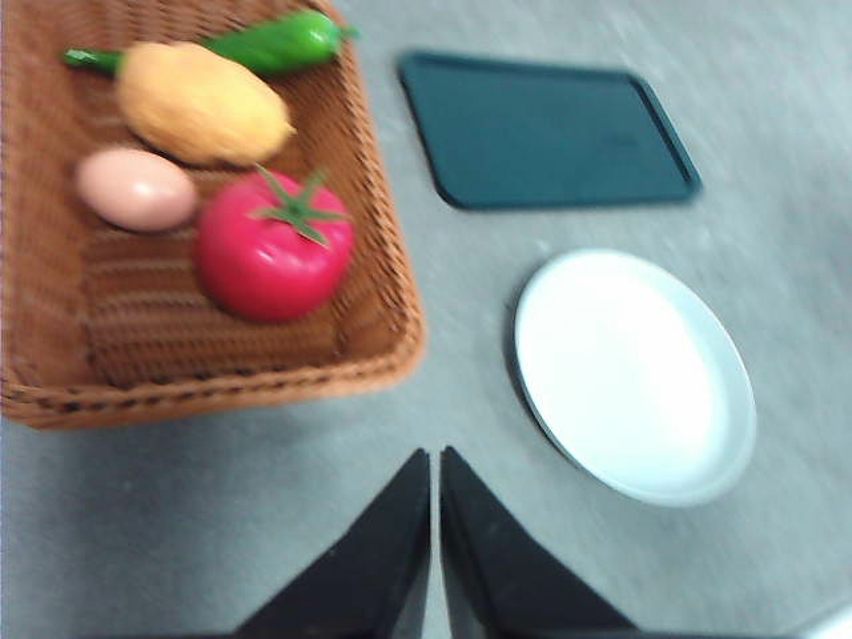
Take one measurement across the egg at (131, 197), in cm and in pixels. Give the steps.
Physical size: about 4.3 cm
Edges: (121, 227), (149, 152)
Apparent size = sqrt((149 - 121)^2 + (227 - 152)^2) = 80 px
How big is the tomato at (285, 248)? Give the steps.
Physical size: about 7.6 cm
Edges: (197, 233), (348, 260)
Apparent size = sqrt((348 - 197)^2 + (260 - 233)^2) = 153 px
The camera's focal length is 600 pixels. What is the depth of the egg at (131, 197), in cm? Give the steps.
Distance from the camera = focal length * physical size / apparent size = 600 * 4.3 / 80 = 32.2 cm
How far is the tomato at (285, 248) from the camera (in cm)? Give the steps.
Distance from the camera = focal length * physical size / apparent size = 600 * 7.6 / 153 = 29.8 cm
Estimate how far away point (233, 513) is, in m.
0.307
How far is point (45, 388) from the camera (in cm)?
24.7
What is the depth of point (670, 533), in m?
0.388
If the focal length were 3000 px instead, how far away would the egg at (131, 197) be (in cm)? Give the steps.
Distance from the camera = focal length * physical size / apparent size = 3000 * 4.3 / 80 = 161.2 cm
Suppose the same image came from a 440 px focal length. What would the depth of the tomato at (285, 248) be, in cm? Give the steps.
Distance from the camera = focal length * physical size / apparent size = 440 * 7.6 / 153 = 21.9 cm
